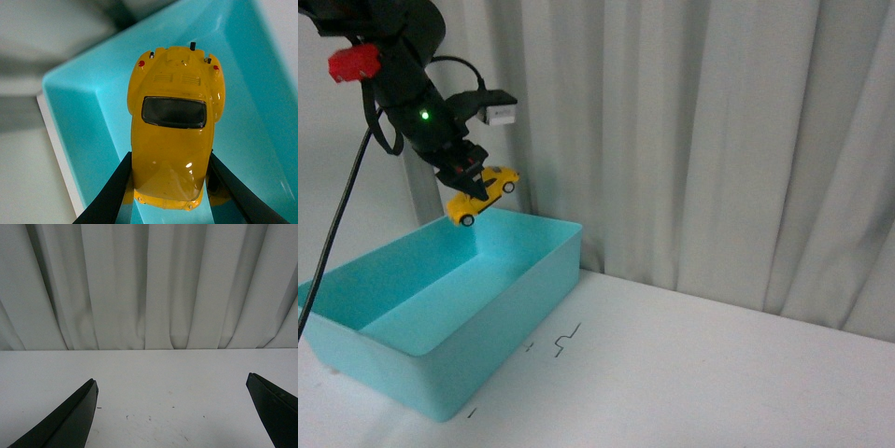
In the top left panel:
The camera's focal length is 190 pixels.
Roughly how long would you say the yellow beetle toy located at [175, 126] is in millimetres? 77 mm.
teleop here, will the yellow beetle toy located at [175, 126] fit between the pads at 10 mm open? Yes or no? No.
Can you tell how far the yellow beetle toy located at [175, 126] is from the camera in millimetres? 74 mm.
